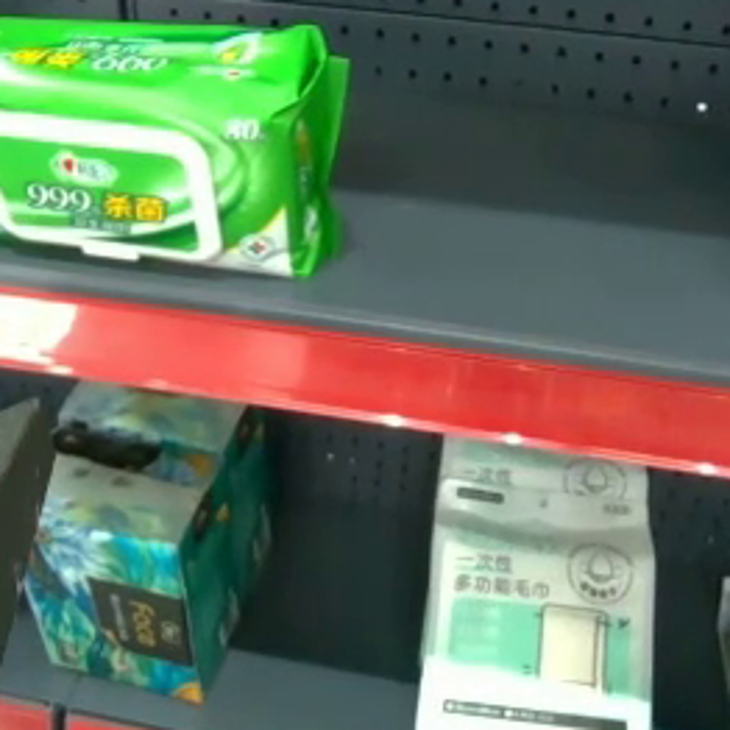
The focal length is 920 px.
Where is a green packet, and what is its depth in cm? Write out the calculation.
Position in the image: (137, 135)
Edges: (106, 253), (115, 22)
Apparent span = √((115 − 106)² + (253 − 22)²) = 231 px
Real span ≈ 10.1 cm
Distance from the camera = focal length × real span / apparent span = 920 × 10.1 / 231 = 40.2 cm
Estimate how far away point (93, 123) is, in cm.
37.8
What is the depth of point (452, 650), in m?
0.67
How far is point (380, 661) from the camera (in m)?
0.72
